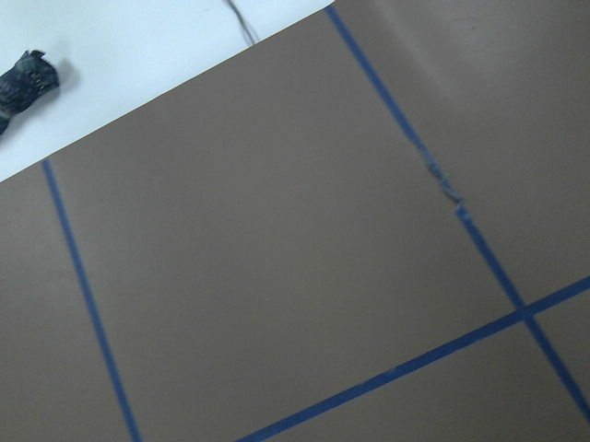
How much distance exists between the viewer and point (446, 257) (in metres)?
0.419

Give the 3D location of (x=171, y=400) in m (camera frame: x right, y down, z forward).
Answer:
(-0.128, 0.181, 0.439)

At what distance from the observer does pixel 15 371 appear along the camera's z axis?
0.479 metres

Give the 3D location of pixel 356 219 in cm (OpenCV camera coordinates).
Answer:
(6.3, -0.4, 44.4)

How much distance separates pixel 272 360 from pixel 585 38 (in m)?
0.461

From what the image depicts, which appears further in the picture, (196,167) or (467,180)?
(196,167)

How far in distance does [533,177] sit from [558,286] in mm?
107

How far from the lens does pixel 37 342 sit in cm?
48.1

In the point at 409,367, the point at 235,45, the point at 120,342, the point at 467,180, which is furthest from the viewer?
the point at 235,45

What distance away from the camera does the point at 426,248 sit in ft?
1.392

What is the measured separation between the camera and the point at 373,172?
1.482 feet

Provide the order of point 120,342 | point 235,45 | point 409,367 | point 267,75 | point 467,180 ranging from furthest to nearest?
point 235,45, point 267,75, point 120,342, point 467,180, point 409,367

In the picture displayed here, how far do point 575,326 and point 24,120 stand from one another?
0.771 metres

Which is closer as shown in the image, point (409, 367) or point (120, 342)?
point (409, 367)

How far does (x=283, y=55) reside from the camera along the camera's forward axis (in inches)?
19.80

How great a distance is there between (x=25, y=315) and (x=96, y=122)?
29.5cm

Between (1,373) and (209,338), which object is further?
(1,373)

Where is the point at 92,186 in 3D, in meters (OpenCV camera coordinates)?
(-0.242, -0.044, 0.512)

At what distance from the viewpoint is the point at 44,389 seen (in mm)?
467

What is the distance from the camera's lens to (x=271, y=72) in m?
0.501

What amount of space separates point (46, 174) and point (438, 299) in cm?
47.8

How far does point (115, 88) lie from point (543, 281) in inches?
24.15

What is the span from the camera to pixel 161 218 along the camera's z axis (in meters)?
0.486
